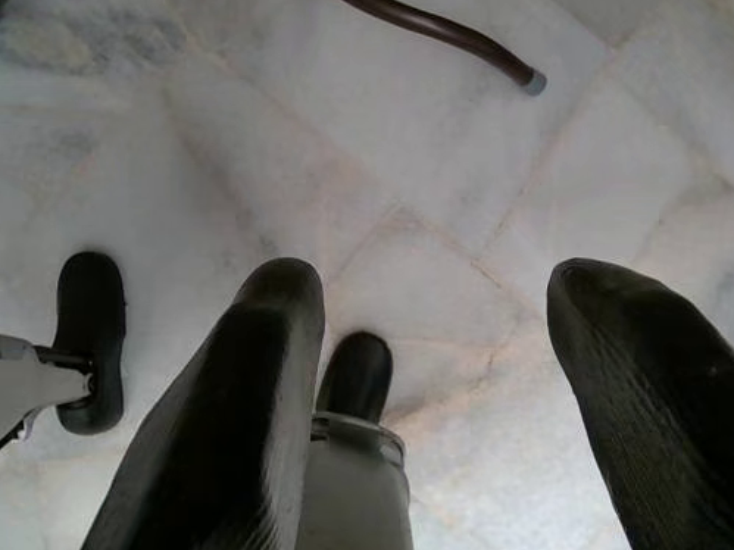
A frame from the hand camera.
**Question:** In three-dimensional space, how far apart are the point at 103,213 and the point at 341,221, in centimeters?
**Answer:** 26.2

**Question:** Calculate the distance from the point at 568,159 to the point at 81,66. (Unit: centimeters)
**Answer:** 55.0

**Question:** Give me the range from the camera to the point at 341,221. (Unit: centimeters)
**Answer:** 65.6

